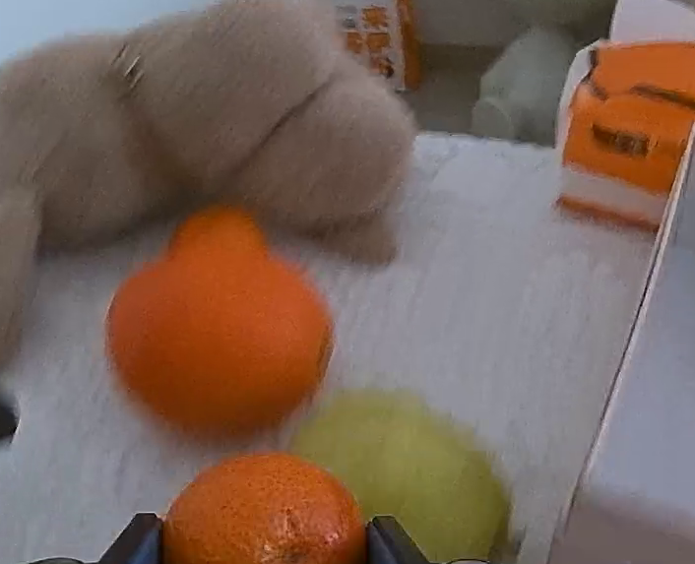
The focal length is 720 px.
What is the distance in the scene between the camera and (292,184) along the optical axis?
1.035 ft

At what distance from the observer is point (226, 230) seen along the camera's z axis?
309mm

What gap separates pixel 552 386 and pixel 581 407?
0.014 metres

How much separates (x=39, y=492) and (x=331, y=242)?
6.70 inches

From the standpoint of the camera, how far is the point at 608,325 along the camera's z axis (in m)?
0.292

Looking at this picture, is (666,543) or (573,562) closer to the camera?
(666,543)

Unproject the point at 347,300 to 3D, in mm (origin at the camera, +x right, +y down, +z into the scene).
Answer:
(0, 8, 316)

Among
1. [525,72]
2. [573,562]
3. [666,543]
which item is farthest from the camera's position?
[525,72]

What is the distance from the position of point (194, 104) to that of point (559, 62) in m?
1.213

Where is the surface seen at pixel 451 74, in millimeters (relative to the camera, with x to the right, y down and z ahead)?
(243, -477, 1634)

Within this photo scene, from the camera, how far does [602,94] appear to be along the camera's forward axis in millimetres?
315

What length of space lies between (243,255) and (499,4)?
148.3 centimetres

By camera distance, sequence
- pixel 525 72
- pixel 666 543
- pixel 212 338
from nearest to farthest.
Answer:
pixel 666 543, pixel 212 338, pixel 525 72

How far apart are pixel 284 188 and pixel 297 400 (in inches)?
4.12

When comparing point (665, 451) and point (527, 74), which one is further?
point (527, 74)

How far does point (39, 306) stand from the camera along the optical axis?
33.3 centimetres

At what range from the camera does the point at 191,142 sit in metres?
0.311

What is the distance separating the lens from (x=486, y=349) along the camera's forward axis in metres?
0.288

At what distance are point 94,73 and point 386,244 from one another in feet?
0.499

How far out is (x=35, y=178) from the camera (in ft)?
1.022

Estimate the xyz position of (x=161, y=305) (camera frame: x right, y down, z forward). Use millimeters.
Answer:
(-61, 7, 239)

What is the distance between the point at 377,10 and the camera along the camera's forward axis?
1494 millimetres
